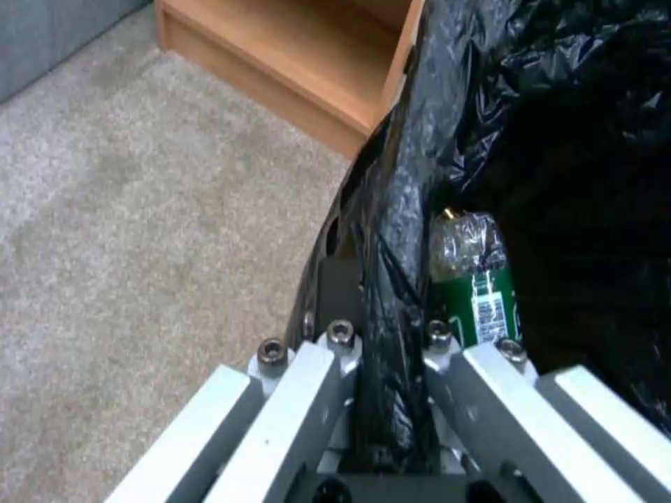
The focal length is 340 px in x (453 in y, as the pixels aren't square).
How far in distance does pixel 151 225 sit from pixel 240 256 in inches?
4.42

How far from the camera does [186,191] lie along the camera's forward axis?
18.26 inches

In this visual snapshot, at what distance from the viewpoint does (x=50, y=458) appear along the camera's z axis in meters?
0.295

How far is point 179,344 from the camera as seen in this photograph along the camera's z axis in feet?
1.208

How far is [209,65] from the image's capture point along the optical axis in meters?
0.585

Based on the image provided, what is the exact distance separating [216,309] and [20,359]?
7.05 inches

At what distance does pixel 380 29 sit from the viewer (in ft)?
2.235

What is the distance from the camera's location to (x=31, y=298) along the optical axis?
350mm

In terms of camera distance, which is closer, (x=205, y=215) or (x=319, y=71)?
(x=205, y=215)

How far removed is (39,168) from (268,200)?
11.09 inches

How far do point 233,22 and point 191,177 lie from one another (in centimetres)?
22.4

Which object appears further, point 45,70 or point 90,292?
point 45,70

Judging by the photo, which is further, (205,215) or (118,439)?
(205,215)

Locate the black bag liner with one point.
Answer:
(391, 231)

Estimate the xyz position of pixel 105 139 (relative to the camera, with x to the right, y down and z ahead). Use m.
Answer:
(-0.316, -0.115, 0.469)

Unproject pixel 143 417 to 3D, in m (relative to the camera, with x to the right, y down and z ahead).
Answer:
(-0.184, 0.121, 0.328)

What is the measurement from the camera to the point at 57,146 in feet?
1.452

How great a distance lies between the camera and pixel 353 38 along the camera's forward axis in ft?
2.083
